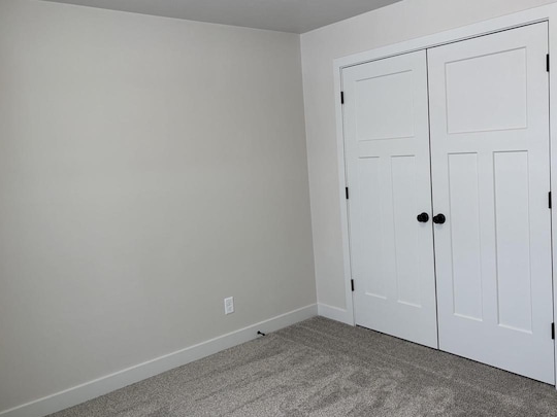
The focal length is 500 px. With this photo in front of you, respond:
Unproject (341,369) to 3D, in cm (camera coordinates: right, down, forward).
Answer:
(41, 104, 324)

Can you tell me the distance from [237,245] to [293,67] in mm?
1532

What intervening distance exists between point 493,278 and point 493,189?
55 cm

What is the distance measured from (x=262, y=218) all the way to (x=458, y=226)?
1.48 metres

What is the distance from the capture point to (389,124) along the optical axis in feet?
11.5

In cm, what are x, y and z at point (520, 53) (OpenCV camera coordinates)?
(137, -88, 276)

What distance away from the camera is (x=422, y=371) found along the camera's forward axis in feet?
10.3

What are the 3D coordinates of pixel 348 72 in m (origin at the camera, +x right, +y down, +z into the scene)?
(0.53, -1.04, 3.76)

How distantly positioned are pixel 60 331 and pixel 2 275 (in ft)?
1.55

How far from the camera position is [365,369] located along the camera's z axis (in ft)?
10.6

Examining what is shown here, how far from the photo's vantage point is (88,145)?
3057 millimetres

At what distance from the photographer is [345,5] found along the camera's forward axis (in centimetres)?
332

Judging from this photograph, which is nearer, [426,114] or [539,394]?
[539,394]

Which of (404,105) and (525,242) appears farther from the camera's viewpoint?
(404,105)

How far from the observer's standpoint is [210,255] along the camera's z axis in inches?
143

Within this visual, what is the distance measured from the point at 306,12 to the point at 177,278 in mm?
2058

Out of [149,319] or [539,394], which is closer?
[539,394]

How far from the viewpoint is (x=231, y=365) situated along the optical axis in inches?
136

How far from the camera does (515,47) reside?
9.09 ft

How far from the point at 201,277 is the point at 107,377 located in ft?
2.87

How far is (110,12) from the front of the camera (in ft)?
10.2
